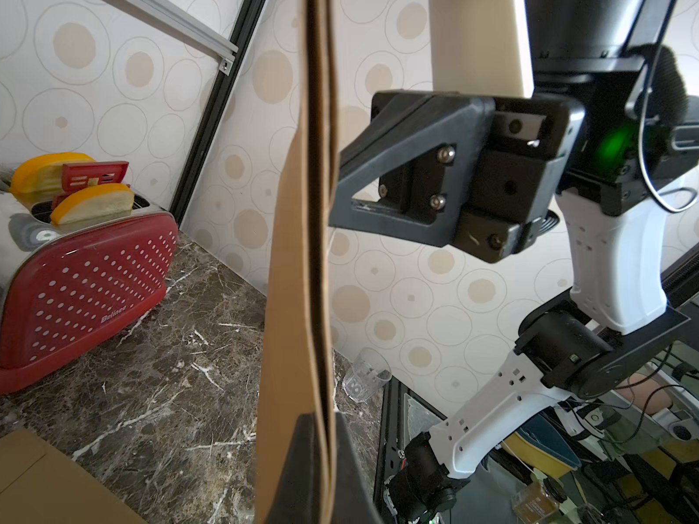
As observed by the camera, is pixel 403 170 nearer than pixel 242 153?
Yes

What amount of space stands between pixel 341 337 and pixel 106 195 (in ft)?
2.050

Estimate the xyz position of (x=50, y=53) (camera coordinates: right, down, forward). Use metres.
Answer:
(-0.419, -0.275, 0.368)

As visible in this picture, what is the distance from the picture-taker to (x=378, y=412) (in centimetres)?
68.0

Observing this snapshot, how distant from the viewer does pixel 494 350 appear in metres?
0.757

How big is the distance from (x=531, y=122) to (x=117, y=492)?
0.491 metres

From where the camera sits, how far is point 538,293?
70.6 centimetres

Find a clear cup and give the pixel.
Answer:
(367, 381)

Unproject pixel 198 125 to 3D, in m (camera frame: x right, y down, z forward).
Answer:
(-0.383, -0.322, 0.705)

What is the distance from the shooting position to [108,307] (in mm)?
386

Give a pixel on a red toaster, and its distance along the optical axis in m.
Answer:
(85, 291), 0.329 m

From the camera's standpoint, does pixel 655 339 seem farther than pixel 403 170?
Yes

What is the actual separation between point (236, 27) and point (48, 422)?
0.758 metres

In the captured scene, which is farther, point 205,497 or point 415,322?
point 415,322

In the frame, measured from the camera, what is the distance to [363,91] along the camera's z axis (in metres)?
0.656

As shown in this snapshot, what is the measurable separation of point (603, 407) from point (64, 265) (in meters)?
1.070

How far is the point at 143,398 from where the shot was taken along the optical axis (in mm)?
397

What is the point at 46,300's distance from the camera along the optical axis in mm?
286

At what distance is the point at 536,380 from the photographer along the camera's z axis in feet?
1.290
